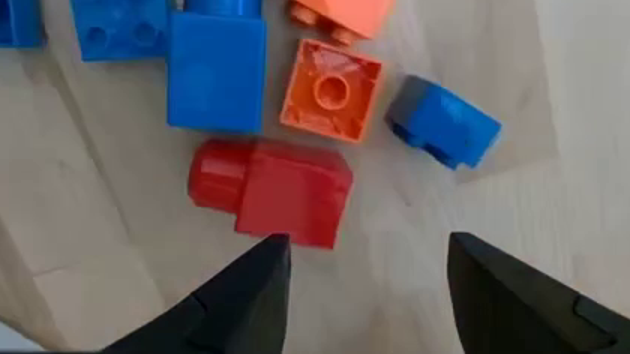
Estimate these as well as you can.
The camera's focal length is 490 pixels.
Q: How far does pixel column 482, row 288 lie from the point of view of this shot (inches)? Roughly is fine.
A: 3
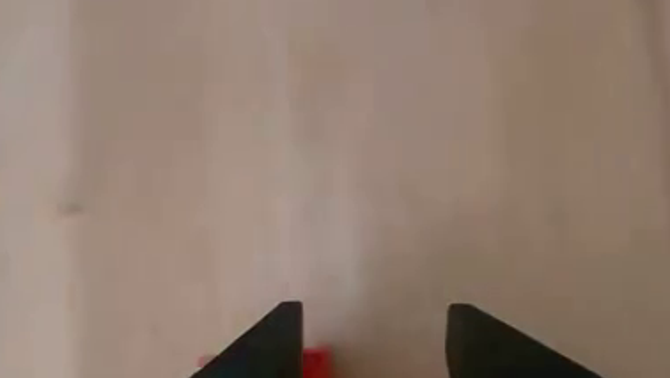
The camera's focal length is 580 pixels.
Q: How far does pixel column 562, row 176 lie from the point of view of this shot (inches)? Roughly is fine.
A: 7
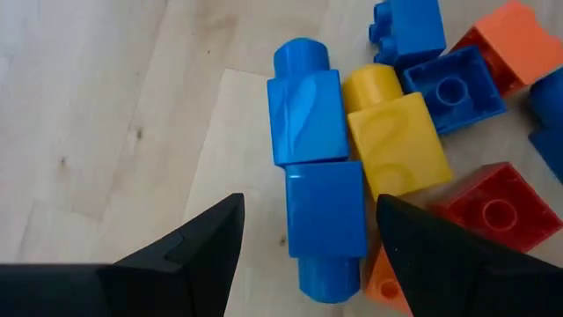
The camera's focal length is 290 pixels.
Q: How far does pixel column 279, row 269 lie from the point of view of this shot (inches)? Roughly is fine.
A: 5
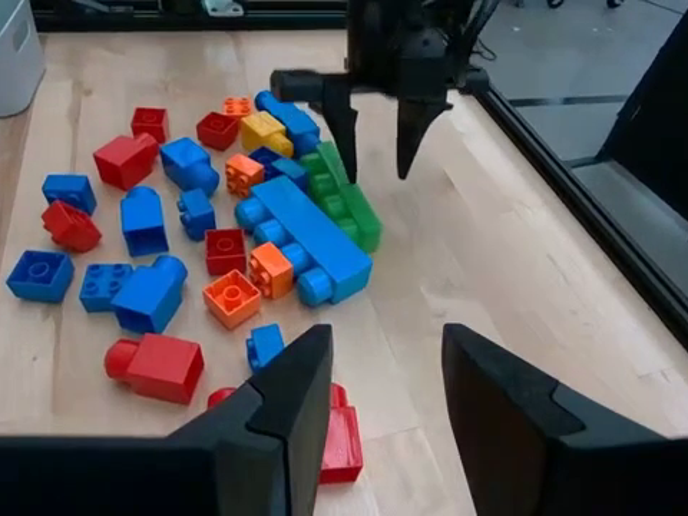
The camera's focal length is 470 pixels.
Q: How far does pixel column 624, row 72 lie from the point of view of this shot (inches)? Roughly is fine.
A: 108
